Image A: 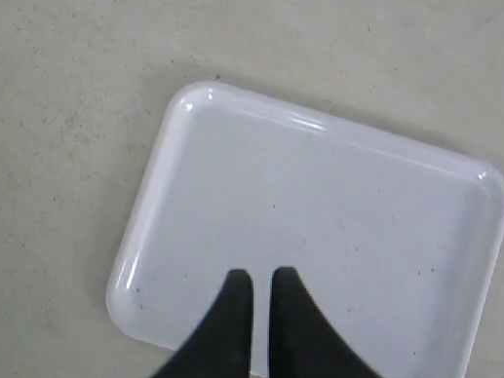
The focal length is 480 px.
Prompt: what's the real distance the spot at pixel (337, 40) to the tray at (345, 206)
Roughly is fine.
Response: 13 centimeters.

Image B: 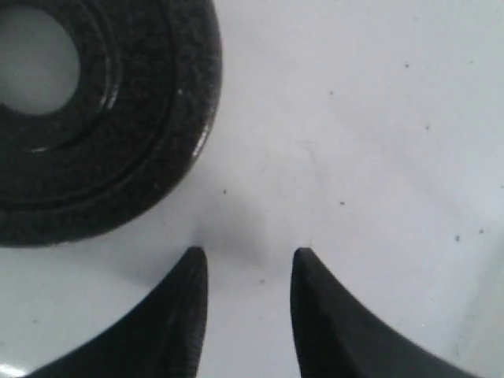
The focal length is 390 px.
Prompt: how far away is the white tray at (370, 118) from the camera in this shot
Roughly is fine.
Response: 12 centimeters.

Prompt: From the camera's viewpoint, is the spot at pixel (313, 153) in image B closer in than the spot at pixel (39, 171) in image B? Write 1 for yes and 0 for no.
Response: 0

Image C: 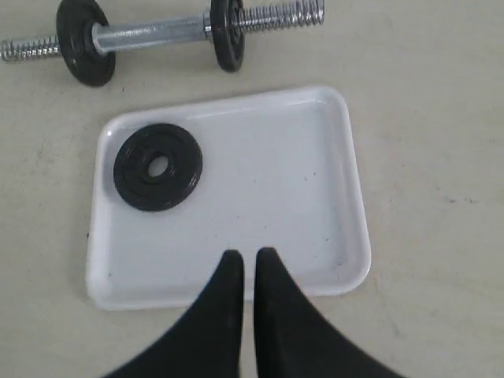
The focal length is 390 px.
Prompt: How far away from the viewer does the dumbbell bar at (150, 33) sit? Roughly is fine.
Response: 41 centimeters.

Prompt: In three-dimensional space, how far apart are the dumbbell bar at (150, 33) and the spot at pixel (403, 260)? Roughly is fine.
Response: 33 centimeters.

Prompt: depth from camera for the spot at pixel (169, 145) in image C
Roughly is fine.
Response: 40 centimeters.

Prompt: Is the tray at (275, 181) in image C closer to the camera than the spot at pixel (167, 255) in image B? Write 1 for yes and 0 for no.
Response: 0

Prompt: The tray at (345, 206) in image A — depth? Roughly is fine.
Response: 36 centimeters.

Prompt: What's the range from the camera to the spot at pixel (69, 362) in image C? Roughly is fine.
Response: 35 centimeters.

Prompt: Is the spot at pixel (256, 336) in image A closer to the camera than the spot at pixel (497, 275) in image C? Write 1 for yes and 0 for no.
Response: 1

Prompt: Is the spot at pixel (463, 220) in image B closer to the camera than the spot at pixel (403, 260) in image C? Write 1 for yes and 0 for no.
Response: 1

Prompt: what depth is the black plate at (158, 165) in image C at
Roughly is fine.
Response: 41 centimeters.

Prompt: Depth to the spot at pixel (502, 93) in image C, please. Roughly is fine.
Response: 37 centimeters.

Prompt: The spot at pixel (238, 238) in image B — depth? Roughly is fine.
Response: 12 centimeters.

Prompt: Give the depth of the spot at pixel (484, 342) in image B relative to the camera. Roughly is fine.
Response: 16 centimeters.

